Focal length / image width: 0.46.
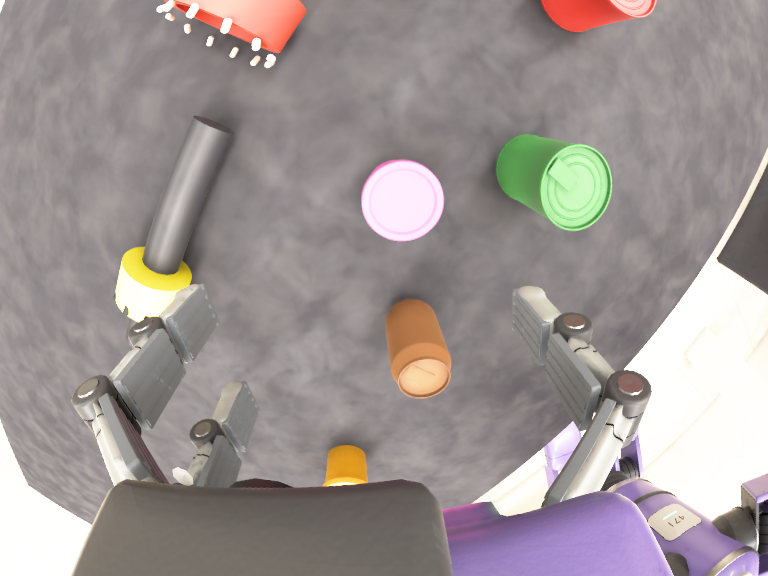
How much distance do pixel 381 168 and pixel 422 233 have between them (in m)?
0.06

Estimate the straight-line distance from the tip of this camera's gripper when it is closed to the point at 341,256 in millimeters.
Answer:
190

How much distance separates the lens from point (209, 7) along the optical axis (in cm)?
14.5

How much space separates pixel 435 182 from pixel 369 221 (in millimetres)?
56

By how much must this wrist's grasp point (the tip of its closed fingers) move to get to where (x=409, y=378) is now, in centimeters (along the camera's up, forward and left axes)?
(-5.3, 12.8, -2.8)

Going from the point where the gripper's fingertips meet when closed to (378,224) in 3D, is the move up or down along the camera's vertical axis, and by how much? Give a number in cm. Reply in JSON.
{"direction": "up", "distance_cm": 6.6}

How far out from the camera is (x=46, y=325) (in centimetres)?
34.3

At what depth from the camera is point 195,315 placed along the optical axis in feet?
0.42

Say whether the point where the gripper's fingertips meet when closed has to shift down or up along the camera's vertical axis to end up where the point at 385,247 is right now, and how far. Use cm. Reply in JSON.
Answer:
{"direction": "up", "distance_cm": 5.8}

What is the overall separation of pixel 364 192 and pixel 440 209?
5.7 centimetres

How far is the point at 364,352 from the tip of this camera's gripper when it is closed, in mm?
240

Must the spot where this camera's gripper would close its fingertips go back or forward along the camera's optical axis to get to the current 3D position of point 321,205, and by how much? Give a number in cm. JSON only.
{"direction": "forward", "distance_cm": 15.7}

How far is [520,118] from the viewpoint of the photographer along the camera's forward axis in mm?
282

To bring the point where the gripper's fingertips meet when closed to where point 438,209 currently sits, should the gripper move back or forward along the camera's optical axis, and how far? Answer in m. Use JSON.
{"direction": "forward", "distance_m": 0.103}

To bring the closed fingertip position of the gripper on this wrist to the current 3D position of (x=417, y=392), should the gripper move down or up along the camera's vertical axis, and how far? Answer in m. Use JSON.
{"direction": "down", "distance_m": 0.068}

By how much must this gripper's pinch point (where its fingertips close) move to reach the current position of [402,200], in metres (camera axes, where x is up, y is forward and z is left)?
(0.083, 0.100, -0.020)

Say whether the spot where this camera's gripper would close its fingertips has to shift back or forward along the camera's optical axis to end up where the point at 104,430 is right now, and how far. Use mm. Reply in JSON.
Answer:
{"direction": "back", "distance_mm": 91}

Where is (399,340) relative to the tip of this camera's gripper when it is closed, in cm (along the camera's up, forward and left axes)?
(-2.5, 14.4, -2.0)

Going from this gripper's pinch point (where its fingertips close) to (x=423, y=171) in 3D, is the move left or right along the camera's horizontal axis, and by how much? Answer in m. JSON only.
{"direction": "right", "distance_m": 0.035}

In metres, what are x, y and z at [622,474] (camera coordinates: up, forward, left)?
(-0.503, 0.715, -0.643)
